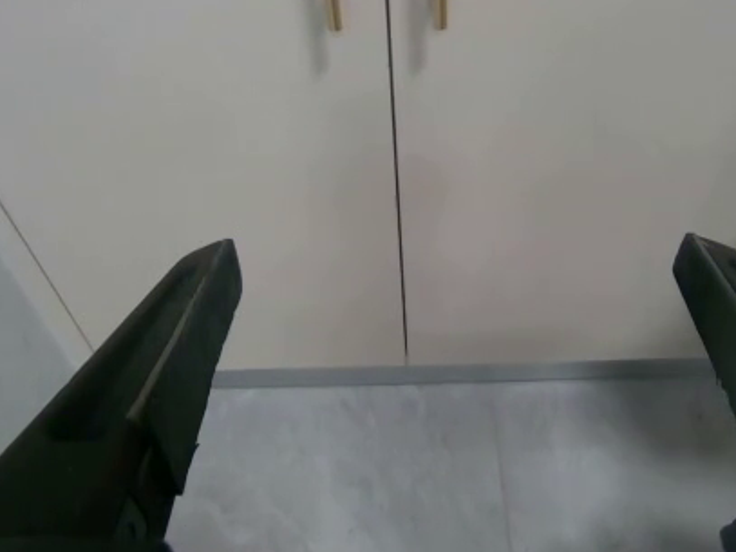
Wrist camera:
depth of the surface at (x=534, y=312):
67.3 centimetres
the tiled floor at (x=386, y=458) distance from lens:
78.1 centimetres
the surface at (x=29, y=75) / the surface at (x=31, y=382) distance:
34.6 centimetres
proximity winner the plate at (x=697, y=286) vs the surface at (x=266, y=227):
Not visible
